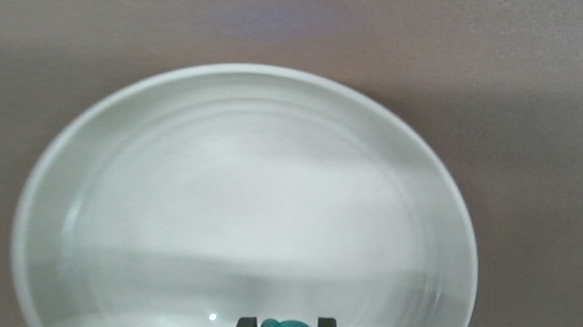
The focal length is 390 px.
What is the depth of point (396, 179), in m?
0.165
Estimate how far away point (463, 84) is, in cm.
16.1
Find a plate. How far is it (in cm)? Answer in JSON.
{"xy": [241, 210], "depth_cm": 17.6}
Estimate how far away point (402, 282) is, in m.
0.187
